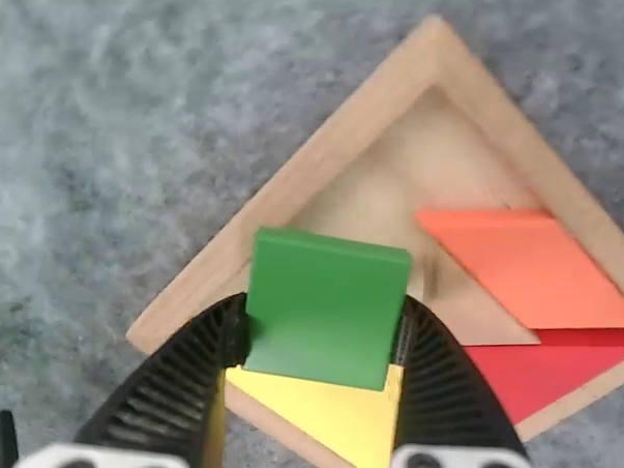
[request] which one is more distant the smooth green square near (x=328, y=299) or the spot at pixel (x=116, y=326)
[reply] The spot at pixel (x=116, y=326)
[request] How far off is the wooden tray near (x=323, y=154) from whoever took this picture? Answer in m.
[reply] 0.117 meters
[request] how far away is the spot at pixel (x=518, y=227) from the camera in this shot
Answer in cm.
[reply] 12.2 centimeters
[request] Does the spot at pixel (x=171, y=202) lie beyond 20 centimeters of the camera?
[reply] No
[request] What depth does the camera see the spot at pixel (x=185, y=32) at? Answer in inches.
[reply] 4.3 inches
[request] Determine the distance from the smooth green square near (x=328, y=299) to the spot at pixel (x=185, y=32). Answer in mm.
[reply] 71 millimeters
